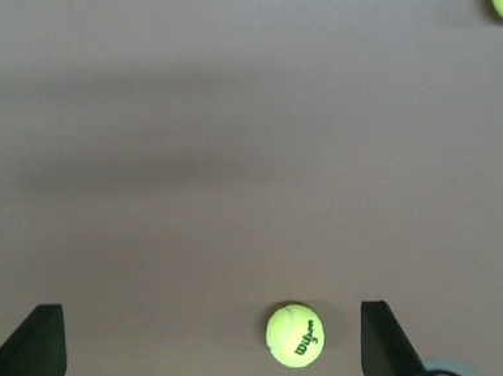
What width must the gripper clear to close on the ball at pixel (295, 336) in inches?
~2.7 inches
